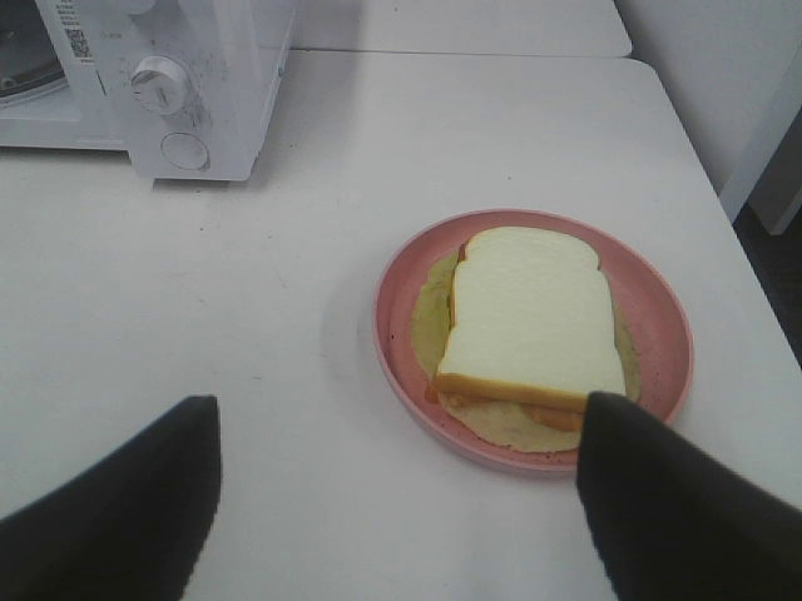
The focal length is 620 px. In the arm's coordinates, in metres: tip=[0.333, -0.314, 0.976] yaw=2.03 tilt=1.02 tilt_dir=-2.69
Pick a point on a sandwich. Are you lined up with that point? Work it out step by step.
Sandwich: pixel (533, 319)
Going straight down, the gripper lands: below the image
Gap right in the image ≈ 0.090 m
Gap up in the image ≈ 0.160 m
Image right, in the arm's axes = (cos(yaw), sin(yaw)) = (cos(2.03), sin(2.03)) = (-0.443, 0.896)
Image up, in the arm's axes = (-sin(yaw), cos(yaw)) = (-0.896, -0.443)
Move = gap right × image right + gap up × image up = 0.090 × (-0.443, 0.896) + 0.160 × (-0.896, -0.443) = (-0.183, 0.010) m
Target = tip + move = (0.333, -0.314) + (-0.183, 0.010) = (0.150, -0.304) m
Length of the move = √((-0.183)² + 0.010²) = 0.183 m
Lined up (within 0.02 m)? 0.183 ≥ 0.02, so no
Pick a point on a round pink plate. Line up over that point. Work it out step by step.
Round pink plate: pixel (391, 328)
Going straight down, the gripper lands: below the image
Gap right in the image ≈ 0.005 m
Gap up in the image ≈ 0.177 m
Image right, in the arm's axes = (cos(yaw), sin(yaw)) = (cos(2.03), sin(2.03)) = (-0.443, 0.896)
Image up, in the arm's axes = (-sin(yaw), cos(yaw)) = (-0.896, -0.443)
Move = gap right × image right + gap up × image up = 0.005 × (-0.443, 0.896) + 0.177 × (-0.896, -0.443) = (-0.161, -0.074) m
Target = tip + move = (0.333, -0.314) + (-0.161, -0.074) = (0.172, -0.388) m
Length of the move = √((-0.161)² + (-0.074)²) = 0.177 m
Lined up before moving (within 0.02 m)? 0.177 ≥ 0.02, so no
